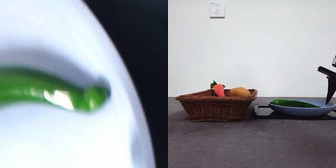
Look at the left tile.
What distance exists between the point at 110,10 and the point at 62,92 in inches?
1.50

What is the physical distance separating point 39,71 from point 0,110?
0.130 ft

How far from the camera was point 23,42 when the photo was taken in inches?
6.83

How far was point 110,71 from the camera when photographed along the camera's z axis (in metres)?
0.14

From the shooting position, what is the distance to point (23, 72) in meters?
0.16

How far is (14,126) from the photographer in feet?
0.60

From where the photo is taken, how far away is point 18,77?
0.517ft

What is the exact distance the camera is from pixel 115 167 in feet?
0.50

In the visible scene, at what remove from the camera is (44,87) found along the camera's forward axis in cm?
15.3

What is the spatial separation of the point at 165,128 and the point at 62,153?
5.3cm

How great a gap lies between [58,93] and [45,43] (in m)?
0.03

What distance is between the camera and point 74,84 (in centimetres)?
15.4

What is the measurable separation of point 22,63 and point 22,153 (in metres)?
0.04

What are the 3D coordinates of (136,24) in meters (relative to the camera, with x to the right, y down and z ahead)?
(0.020, -0.023, 0.143)

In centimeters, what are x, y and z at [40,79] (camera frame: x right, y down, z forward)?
(-1.8, -0.1, 15.5)

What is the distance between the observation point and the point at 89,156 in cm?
15.9

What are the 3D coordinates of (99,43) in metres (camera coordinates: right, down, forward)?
(0.005, -0.014, 0.125)
